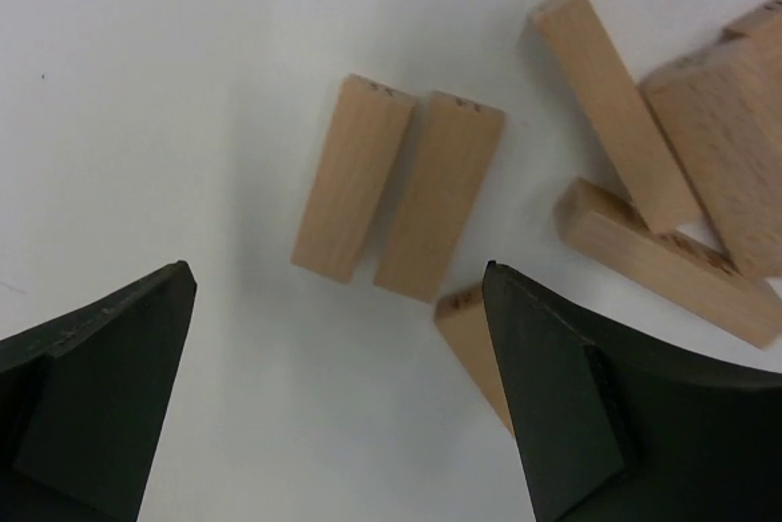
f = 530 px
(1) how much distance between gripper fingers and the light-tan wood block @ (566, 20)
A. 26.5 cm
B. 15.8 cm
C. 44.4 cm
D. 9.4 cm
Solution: D. 9.4 cm
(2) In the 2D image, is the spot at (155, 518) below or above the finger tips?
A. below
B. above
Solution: A. below
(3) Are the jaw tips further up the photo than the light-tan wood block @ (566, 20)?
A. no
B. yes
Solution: A. no
